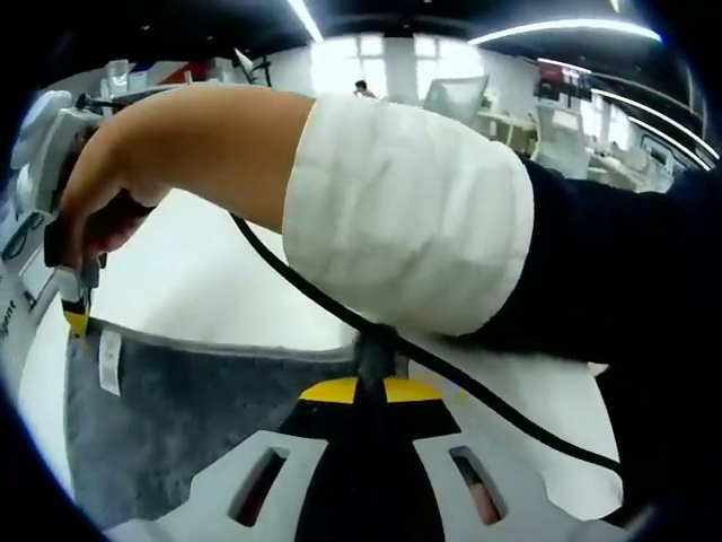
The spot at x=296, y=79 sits 147.3 inches from the camera.
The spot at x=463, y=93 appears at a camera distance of 25.2 inches.
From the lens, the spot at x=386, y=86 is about 154.9 inches away.
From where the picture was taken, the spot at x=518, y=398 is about 4.3 inches away.
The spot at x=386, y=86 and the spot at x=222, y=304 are 214.4 inches apart.
